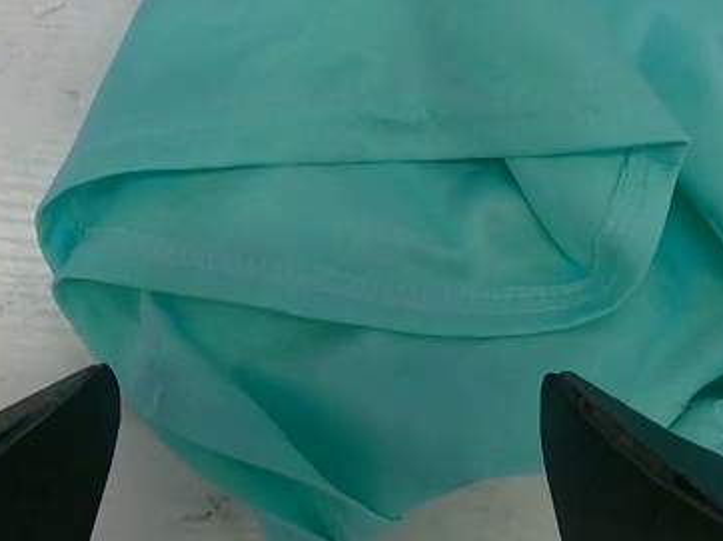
Along where the gripper points, the separation between its tips and the sea-green cloth at <484, 100> is four inches.
In the photo, the sea-green cloth at <484, 100> is found to the right of the gripper.
